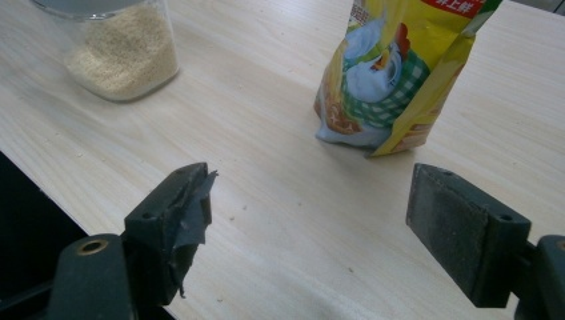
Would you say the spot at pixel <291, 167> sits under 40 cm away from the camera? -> Yep.
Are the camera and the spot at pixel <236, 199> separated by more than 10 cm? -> Yep.
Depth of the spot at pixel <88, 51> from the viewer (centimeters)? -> 20.3 cm.
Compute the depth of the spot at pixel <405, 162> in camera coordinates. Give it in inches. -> 8.2 in.
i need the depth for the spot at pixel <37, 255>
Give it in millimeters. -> 160 mm.
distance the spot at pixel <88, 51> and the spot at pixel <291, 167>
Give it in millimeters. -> 165 mm.
